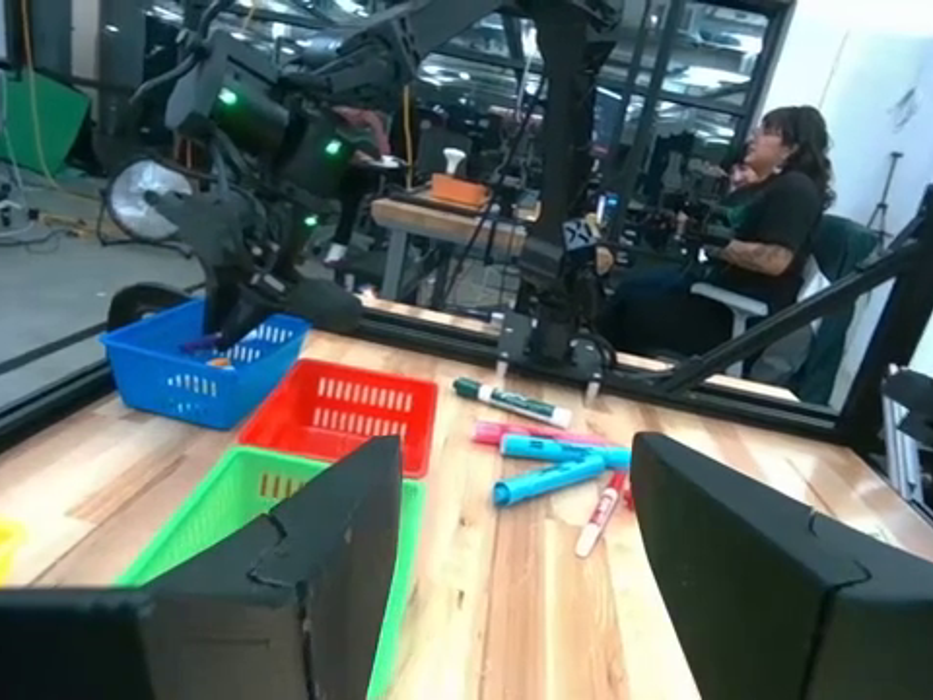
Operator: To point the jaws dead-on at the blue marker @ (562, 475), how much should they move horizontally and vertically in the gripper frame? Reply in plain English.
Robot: To line the gripper up with the blue marker @ (562, 475), it should move 0.066 m right and 0.203 m down.
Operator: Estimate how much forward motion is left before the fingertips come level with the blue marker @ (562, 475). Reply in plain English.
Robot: Along where the gripper points, the separation between its tips and the blue marker @ (562, 475) is 0.339 m.
